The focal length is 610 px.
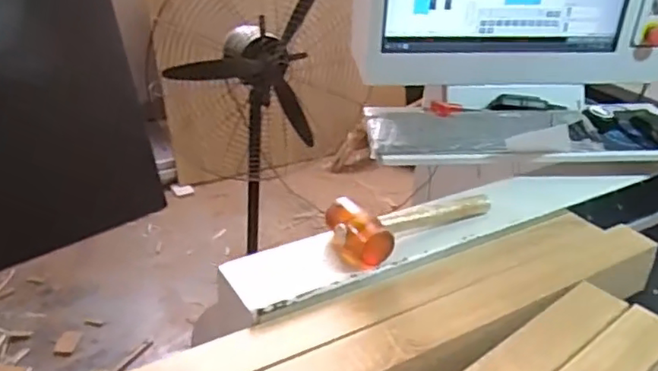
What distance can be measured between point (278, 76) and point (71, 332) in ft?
4.304

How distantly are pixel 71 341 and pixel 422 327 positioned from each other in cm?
180.8

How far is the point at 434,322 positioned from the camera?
2.690 ft

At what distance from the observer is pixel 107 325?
7.525ft

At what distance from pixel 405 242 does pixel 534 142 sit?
35.4 cm

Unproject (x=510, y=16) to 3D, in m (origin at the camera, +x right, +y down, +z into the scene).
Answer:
(0.356, -0.332, 1.197)

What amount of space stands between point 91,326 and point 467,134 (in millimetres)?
1745

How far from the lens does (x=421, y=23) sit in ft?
3.907

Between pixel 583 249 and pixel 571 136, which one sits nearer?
pixel 583 249

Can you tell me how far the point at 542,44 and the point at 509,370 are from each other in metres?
0.751

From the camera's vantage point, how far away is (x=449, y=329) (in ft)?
2.669

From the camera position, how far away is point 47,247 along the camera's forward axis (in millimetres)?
2698

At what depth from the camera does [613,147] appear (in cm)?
119.3

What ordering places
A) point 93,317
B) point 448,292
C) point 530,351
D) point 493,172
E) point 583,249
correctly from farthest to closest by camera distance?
point 93,317, point 493,172, point 583,249, point 448,292, point 530,351

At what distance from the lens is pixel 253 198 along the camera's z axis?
197.0cm

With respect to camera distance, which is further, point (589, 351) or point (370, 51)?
point (370, 51)

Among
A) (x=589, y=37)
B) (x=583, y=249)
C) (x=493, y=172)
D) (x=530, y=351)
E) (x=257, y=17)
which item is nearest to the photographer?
(x=530, y=351)

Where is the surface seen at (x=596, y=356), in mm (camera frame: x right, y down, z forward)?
(342, 218, 779)

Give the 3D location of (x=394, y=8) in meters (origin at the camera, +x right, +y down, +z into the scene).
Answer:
(0.126, -0.339, 1.169)

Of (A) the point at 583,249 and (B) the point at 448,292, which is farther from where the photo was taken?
(A) the point at 583,249

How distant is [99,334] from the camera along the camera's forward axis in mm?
2265

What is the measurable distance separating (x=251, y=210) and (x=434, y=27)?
39.59 inches

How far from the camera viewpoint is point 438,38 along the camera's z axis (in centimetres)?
120.9
